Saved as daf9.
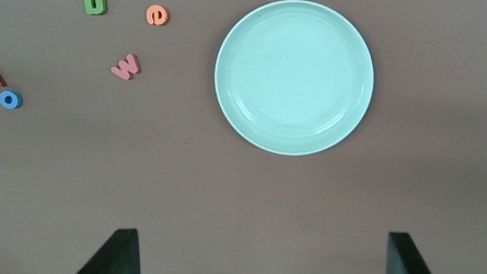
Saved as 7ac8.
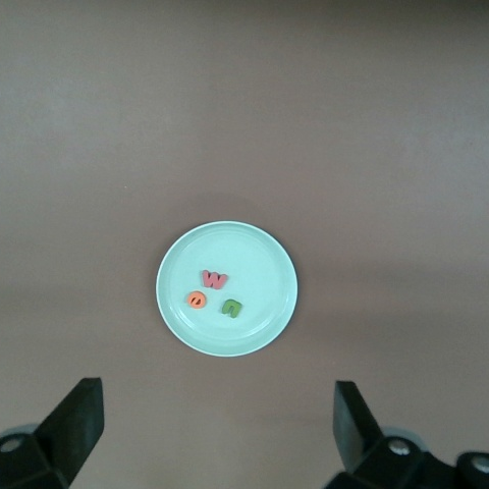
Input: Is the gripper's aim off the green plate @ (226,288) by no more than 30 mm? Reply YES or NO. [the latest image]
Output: NO.
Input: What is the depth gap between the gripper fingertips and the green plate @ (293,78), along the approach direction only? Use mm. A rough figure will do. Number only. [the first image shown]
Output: 394
